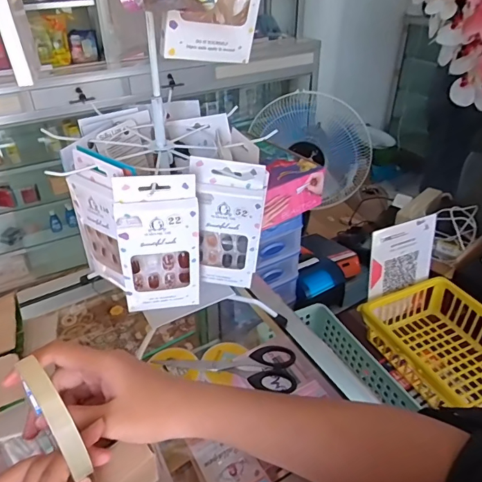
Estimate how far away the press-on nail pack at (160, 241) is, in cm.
37.8
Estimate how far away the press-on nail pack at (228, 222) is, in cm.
40.6
